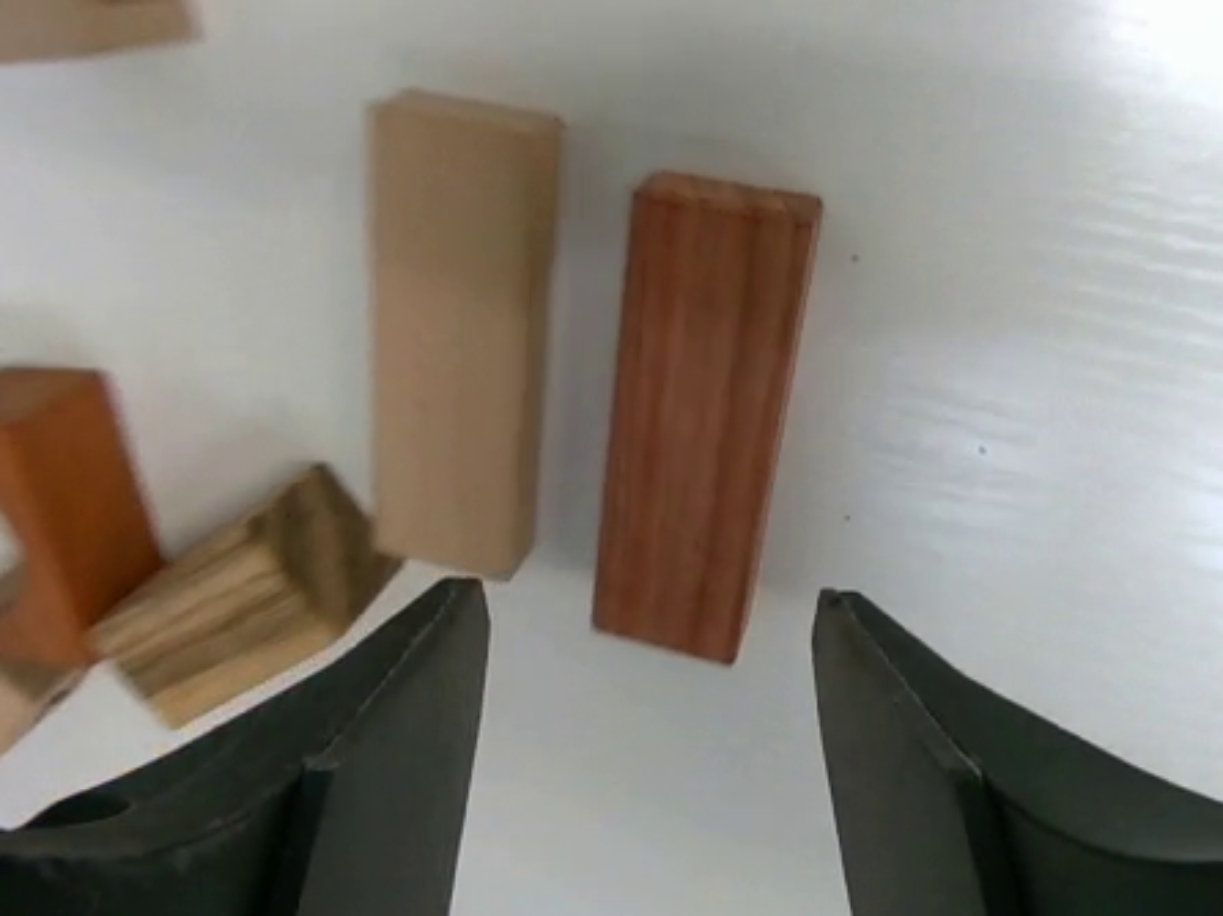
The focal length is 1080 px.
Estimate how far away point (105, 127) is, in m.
0.208
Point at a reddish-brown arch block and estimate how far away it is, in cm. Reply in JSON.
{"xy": [28, 437], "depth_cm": 21.7}
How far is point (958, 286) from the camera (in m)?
0.179
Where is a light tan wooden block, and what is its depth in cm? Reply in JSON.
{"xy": [462, 207], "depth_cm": 18.0}
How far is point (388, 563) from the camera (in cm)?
23.2
